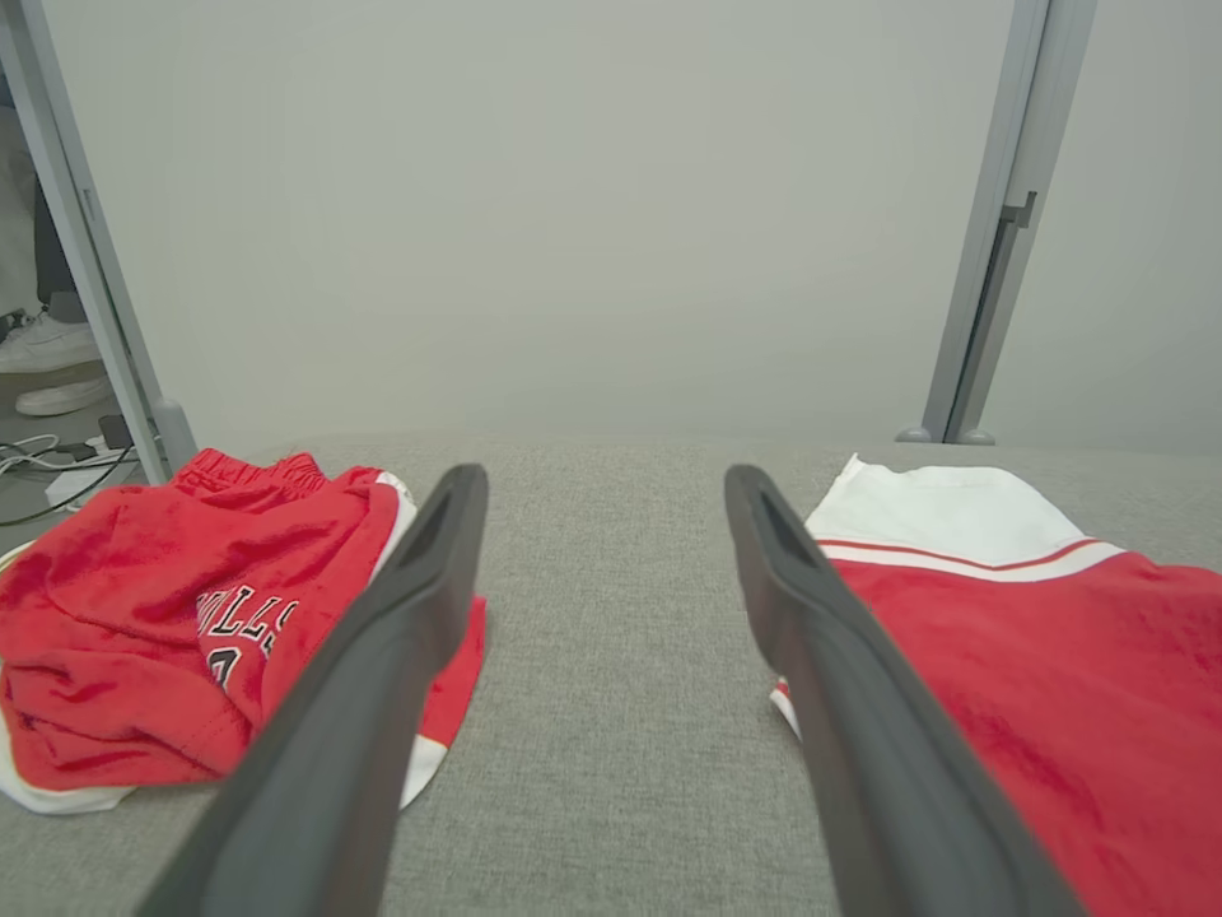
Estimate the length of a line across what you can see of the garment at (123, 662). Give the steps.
Physical size ≈ 17.7 cm
Endpoints: (21, 804), (264, 469)
Apparent size = √((264 − 21)² + (804 − 469)²) = 414 px
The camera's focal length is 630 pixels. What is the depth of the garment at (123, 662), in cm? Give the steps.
Depth = focal length × physical size / apparent size = 630 × 17.7 / 414 = 26.9 cm
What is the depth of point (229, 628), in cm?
23.7
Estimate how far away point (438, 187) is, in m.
0.659
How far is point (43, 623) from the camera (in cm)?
24.7
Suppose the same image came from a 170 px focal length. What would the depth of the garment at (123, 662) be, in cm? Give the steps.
Depth = focal length × physical size / apparent size = 170 × 17.7 / 414 = 7.3 cm
